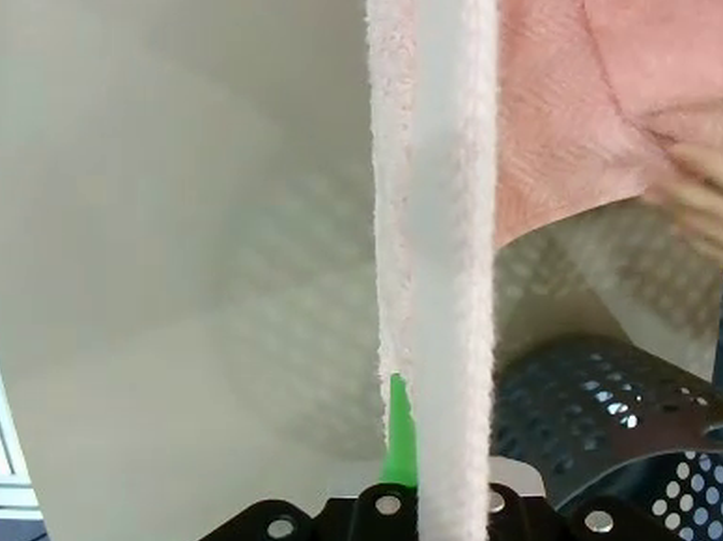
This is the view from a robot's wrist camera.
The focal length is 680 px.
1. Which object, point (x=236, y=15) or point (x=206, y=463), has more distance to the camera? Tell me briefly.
Of point (x=236, y=15) and point (x=206, y=463), the more distant from the viewpoint is point (x=206, y=463).
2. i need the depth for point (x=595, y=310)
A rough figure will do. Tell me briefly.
In camera coordinates, point (x=595, y=310) has a depth of 51 cm.
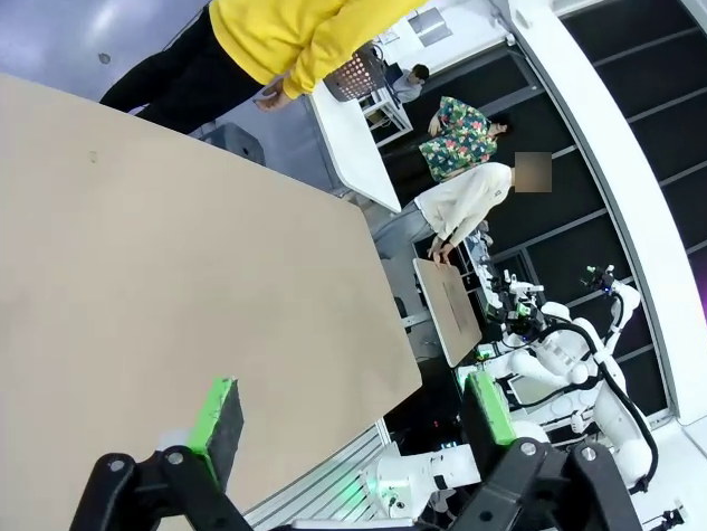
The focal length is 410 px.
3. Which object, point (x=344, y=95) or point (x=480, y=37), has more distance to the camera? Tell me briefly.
Of point (x=344, y=95) and point (x=480, y=37), the more distant from the viewpoint is point (x=480, y=37).
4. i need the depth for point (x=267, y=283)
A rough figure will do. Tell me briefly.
In camera coordinates, point (x=267, y=283) has a depth of 70 cm.
